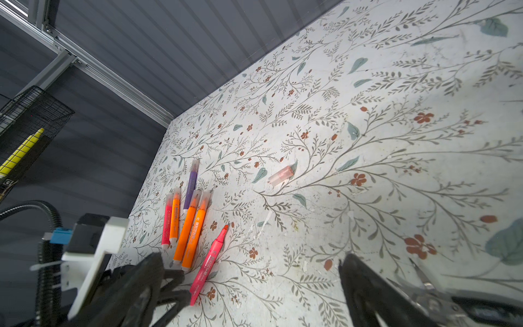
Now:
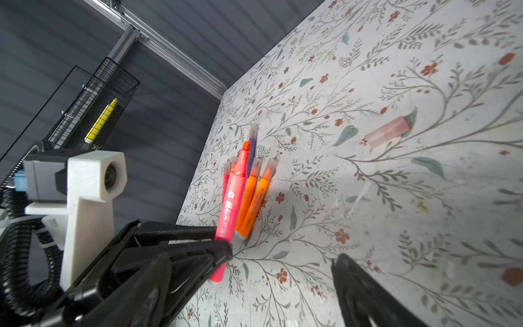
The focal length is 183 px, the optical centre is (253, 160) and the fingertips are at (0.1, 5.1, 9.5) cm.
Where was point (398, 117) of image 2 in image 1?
[287, 166]
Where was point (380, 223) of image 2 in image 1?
[275, 240]
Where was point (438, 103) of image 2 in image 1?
[307, 159]
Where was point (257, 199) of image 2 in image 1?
[195, 228]
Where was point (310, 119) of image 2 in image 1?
[239, 159]
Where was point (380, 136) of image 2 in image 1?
[277, 178]
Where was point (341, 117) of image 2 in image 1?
[258, 160]
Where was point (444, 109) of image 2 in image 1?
[309, 163]
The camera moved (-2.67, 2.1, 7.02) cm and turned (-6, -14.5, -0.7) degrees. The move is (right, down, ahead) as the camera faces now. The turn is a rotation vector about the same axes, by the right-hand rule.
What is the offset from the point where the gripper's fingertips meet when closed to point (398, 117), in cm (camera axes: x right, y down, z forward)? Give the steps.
Same point in image 1: (287, 166)
Lens distortion: small
Corrected for the turn = (287, 166) rotated by (6, 14.5, 0.7) degrees = (339, 147)
Parallax in x = 339 - 398 = -59 px
Pixels from centre = 339 - 253 = 86 px
Depth = (focal length * move right - pixels from centre * move ahead) / parallax = (183 * (-2.67) - 86 * 7.02) / (-59) = (-488.61 - 603.72) / (-59) = -1092.33 / (-59) = 18.5 cm
Right of the camera: about 14.8 cm
Down from the camera: about -4.1 cm
From the fingertips = (right, down, depth) - fingertips = (14.8, -4.1, 18.5) - (0.1, 5.1, 9.5) = (14.7, -9.2, 9.0) cm
If I closed now, would that point be between the fingertips? no
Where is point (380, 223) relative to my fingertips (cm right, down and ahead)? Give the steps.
Same point in image 1: (275, 240)
Lens distortion: small
Corrected for the turn = (275, 240) rotated by (6, 14.5, 0.7) degrees = (322, 223)
Parallax in x = 322 - 380 = -58 px
Pixels from centre = 322 - 253 = 69 px
Depth = (focal length * move right - pixels from centre * move ahead) / parallax = (183 * (-2.67) - 69 * 7.02) / (-58) = (-488.61 - 484.38) / (-58) = -972.99 / (-58) = 16.8 cm
Right of the camera: about 11.7 cm
Down from the camera: about 5.3 cm
From the fingertips = (right, down, depth) - fingertips = (11.7, 5.3, 16.8) - (0.1, 5.1, 9.5) = (11.6, 0.2, 7.3) cm
If I closed now, would that point be between the fingertips? no
